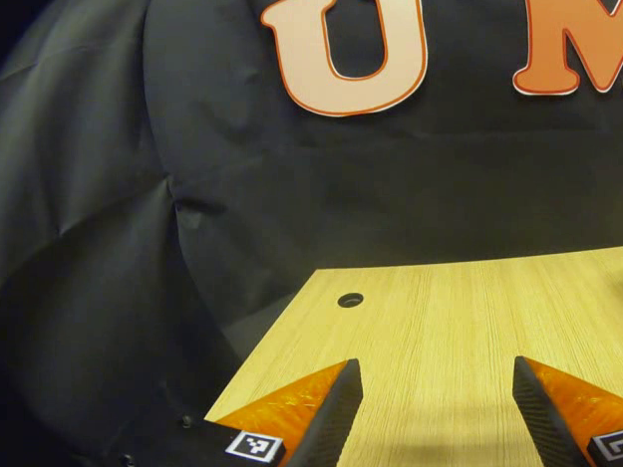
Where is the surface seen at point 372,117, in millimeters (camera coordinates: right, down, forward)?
(94, -228, 519)

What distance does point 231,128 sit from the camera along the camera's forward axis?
0.60 m

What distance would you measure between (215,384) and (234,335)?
15.0 centimetres

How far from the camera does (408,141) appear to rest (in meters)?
0.52

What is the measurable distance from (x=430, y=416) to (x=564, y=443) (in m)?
0.32

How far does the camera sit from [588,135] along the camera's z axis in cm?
36.7

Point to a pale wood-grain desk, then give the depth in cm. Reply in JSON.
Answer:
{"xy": [448, 331], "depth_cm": 45.5}

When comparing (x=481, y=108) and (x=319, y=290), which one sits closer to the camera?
(x=481, y=108)

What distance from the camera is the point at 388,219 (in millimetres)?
609

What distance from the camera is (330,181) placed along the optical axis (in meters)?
0.62

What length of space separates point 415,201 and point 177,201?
48.7 cm

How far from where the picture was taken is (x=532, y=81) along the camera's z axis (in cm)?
36.8

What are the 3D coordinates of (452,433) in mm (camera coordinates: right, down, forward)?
(130, 264, 273)

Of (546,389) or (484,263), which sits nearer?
(546,389)

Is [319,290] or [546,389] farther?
[319,290]

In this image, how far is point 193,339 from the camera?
648mm

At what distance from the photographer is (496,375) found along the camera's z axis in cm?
32.7

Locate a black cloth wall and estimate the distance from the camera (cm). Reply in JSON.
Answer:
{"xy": [398, 181], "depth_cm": 56.3}

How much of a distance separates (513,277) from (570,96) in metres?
0.40
